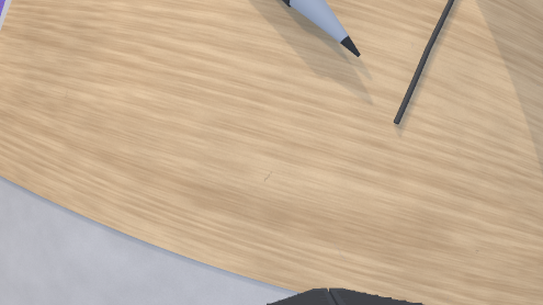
The straight-line distance between the gripper tips and the marker at (305, 1) is 13.2 centimeters.
The left-right offset of point (83, 274) with respect to the end effector is 13.9 centimeters left.
Centering the claw on point (111, 11) means moving it 12.0 centimeters left and 13.9 centimeters up.
The distance separating point (145, 259) from the fingertips is 10.9 centimeters.
The along-axis distance from the fingertips to point (83, 274) works out to 5.4 centimeters.
The forward offset of point (111, 11) from the gripper's fingertips along the gripper's pointing direction is 5.3 centimeters.
